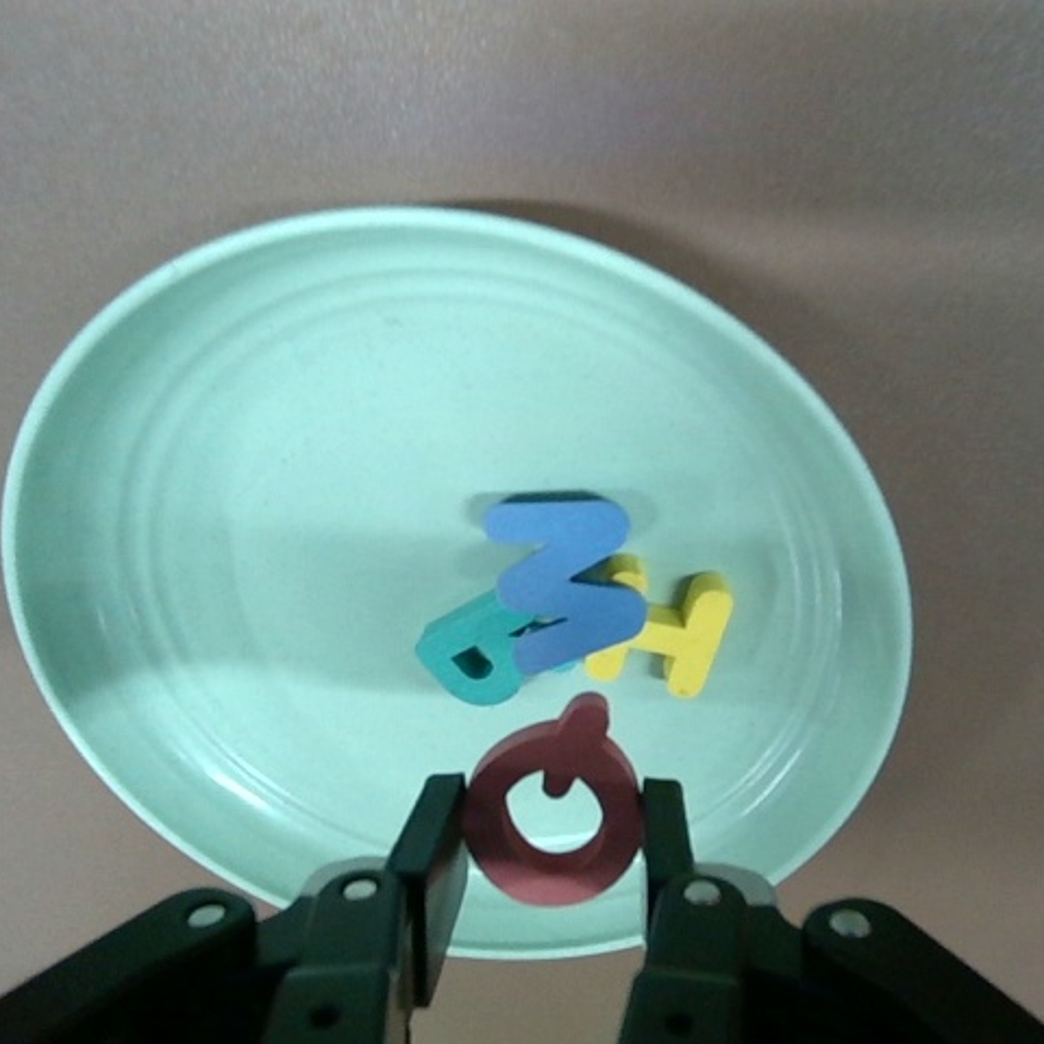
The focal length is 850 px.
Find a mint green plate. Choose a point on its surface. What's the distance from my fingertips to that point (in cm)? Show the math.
Where the fingertips would meet: at (552, 850), depth: about 16.4 cm
Mint green plate: at (262, 457), depth: about 19.1 cm
Forward = object depth - fingertip depth = 19.1 - 16.4 = 2.7 cm
Right of the fingertips: about -6.7 cm
Down from the fingertips: about -7.9 cm
Straight-line distance = sqrt(forward^2 + right^2 + down^2) = sqrt(2.7^2 + (-6.7)^2 + (-7.9)^2) = 10.7 cm
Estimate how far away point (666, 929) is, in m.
0.108
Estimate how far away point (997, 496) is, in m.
0.189
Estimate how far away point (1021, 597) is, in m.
0.201
